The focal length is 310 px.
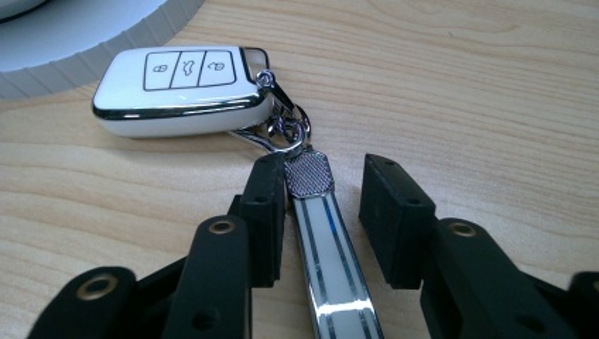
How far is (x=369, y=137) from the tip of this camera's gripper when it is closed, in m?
0.029

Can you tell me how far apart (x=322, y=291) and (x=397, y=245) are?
0.021m

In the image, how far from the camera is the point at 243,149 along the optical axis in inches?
4.76

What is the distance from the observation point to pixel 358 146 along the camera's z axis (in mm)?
121

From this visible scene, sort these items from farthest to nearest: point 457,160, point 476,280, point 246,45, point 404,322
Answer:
1. point 246,45
2. point 457,160
3. point 404,322
4. point 476,280

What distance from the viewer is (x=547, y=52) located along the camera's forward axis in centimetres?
13.9

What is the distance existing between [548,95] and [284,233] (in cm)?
12.7

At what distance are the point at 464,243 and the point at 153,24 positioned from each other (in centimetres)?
14.5

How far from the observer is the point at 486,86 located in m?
0.132

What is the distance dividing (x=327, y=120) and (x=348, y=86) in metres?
0.020

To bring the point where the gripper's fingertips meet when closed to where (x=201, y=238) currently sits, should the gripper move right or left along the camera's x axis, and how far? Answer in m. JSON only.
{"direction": "left", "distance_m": 0.029}

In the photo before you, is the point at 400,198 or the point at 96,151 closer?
the point at 400,198

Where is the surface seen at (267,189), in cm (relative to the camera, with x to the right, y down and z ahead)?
(-0.8, 0.5, 7.4)

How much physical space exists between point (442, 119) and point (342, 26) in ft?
0.214

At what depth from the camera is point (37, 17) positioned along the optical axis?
0.436 feet

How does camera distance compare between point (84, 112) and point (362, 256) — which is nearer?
point (362, 256)

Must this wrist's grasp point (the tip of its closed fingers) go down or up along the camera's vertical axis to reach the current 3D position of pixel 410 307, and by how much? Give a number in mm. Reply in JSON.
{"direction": "down", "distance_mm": 38}

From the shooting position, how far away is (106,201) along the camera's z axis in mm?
113

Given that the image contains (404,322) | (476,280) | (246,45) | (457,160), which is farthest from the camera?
(246,45)

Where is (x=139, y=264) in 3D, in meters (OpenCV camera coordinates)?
(-0.054, 0.033, 0.104)

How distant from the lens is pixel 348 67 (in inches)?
5.40

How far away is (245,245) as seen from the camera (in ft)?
0.205

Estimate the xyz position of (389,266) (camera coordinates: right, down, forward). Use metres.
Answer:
(0.022, 0.024, 0.076)

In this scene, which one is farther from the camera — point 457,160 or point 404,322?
point 457,160

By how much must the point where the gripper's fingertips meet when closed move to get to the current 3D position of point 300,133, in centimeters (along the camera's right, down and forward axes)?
(-0.8, -1.8, -1.5)

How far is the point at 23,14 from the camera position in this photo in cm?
13.4

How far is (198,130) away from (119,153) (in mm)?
37
